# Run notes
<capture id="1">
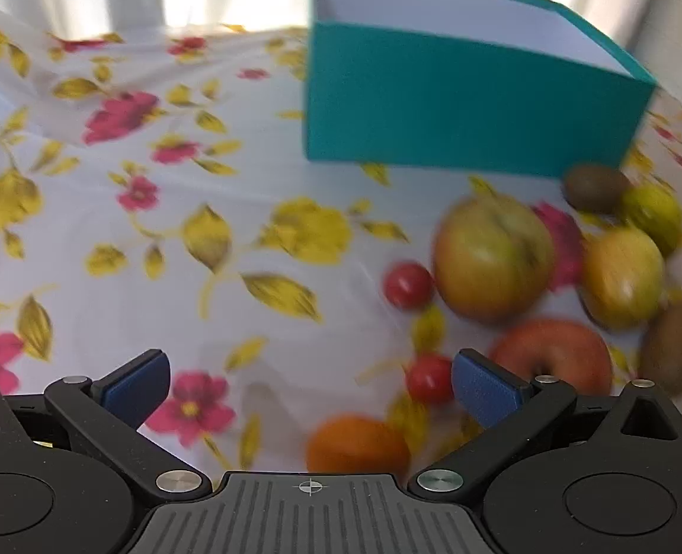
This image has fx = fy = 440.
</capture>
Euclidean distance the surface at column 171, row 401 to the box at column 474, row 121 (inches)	10.4
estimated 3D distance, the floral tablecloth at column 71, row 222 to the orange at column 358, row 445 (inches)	9.2
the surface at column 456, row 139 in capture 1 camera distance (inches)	12.1
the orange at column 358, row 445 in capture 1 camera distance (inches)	6.3
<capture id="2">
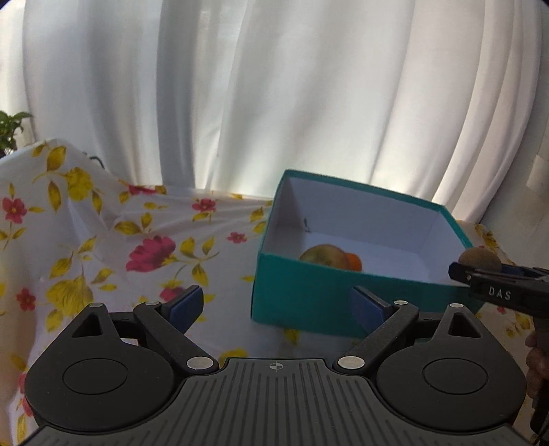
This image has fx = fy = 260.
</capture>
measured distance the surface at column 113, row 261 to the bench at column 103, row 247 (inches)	1.1
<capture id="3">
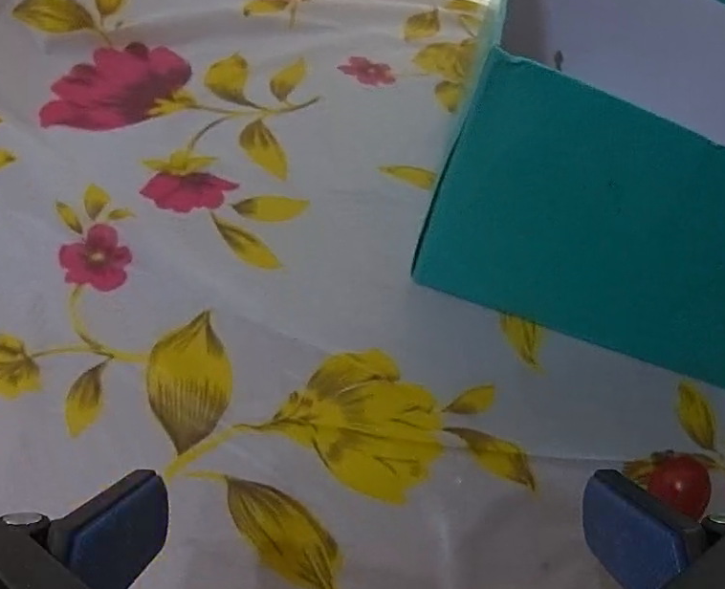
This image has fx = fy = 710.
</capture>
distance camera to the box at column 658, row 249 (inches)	9.6
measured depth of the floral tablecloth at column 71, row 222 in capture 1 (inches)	10.2
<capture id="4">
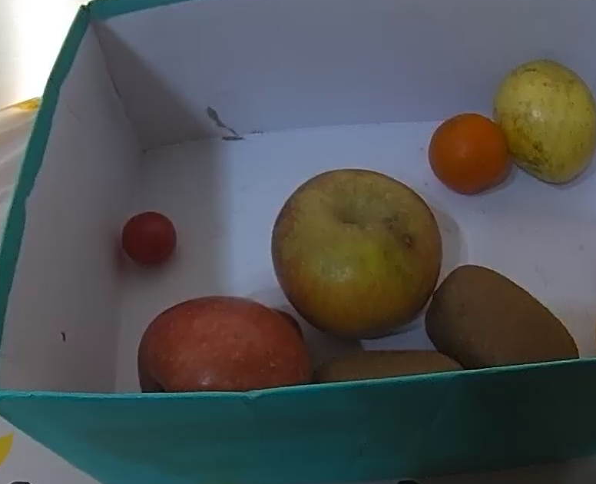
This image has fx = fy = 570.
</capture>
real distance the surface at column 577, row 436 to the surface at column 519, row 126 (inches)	6.2
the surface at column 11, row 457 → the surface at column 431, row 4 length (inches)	11.8
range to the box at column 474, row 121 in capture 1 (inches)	11.6
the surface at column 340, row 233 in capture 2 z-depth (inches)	17.3
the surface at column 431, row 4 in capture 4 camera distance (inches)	10.6
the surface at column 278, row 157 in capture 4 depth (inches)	12.8
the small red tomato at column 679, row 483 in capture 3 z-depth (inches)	9.0
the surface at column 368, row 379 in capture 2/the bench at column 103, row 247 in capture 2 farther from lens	bench at column 103, row 247 in capture 2
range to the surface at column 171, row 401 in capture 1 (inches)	7.8
